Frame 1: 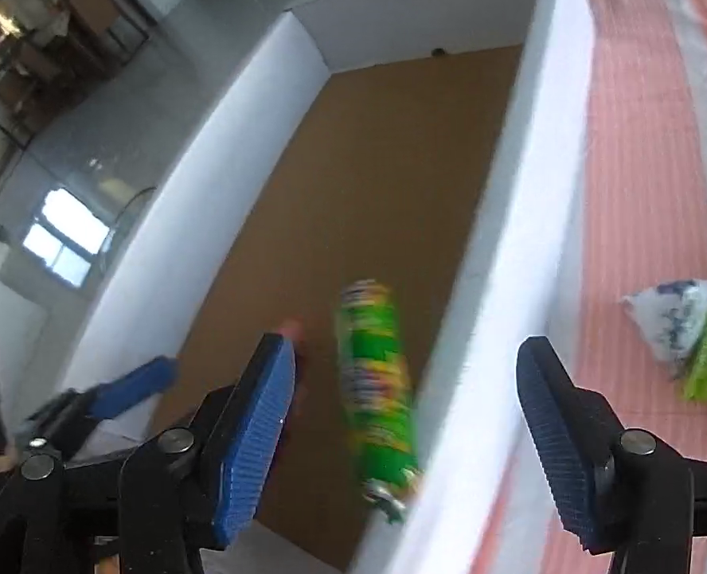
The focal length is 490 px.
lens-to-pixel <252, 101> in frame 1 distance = 447 millimeters
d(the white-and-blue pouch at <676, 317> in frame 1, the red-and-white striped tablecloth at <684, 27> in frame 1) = 283 millimeters
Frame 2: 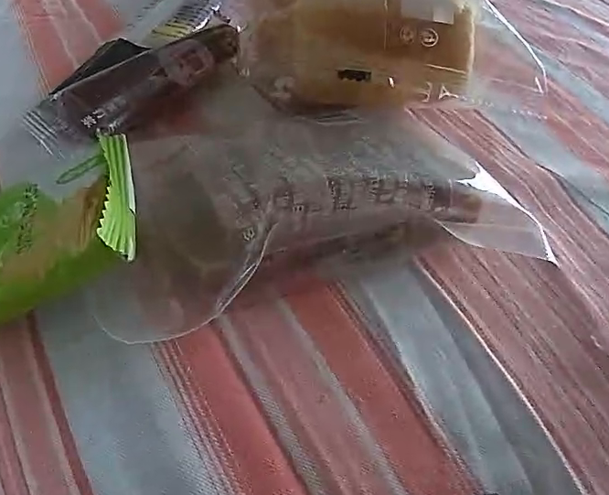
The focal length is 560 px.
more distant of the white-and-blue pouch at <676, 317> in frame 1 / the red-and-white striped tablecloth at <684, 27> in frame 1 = the red-and-white striped tablecloth
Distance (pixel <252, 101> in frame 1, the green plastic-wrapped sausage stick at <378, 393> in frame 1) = 363 millimeters
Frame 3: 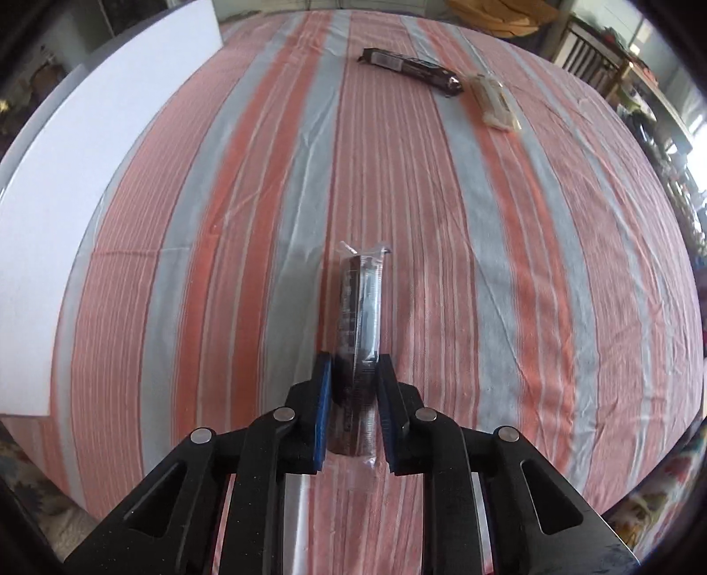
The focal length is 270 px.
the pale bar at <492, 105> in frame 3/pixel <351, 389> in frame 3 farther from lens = the pale bar at <492, 105> in frame 3
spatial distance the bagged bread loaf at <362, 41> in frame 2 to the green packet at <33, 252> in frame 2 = 124 millimeters
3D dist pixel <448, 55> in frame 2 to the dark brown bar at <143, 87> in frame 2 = 108 millimeters
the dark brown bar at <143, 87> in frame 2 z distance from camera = 190 millimeters
